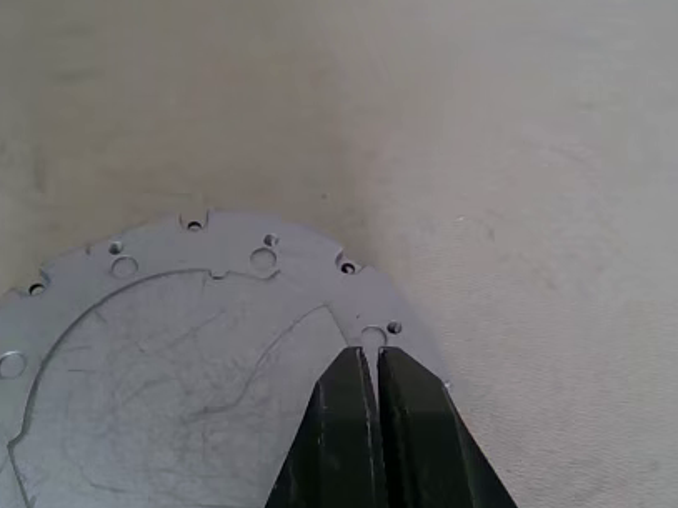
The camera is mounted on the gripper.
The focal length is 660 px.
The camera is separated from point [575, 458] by 0.143 meters.
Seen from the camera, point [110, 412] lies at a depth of 0.098 meters.
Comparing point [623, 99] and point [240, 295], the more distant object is point [623, 99].
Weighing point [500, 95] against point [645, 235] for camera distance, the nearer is point [645, 235].
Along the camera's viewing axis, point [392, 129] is 0.196 meters out.
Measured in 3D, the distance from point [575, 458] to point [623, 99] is 0.122 meters.
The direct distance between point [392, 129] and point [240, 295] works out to 0.101 meters.
